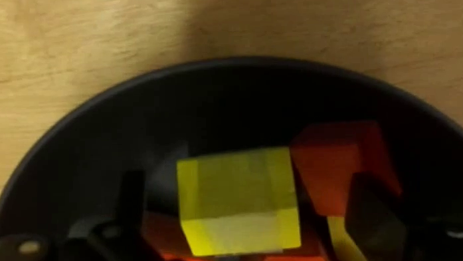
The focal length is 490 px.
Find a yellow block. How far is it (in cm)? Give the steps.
Location: (238, 200)
Edge pixels: (179, 210), (297, 197)
Span in pixels = sqrt((297 - 179)^2 + (210 - 197)^2) = 119 px
Actual span ≈ 3.7 cm
Distance = focal length * actual span / span in pixels = 490 * 3.7 / 119 = 15.2 cm
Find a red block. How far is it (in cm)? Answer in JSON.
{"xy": [330, 168], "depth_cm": 15.7}
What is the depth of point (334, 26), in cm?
17.9
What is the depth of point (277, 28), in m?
0.18
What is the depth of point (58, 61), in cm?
20.0
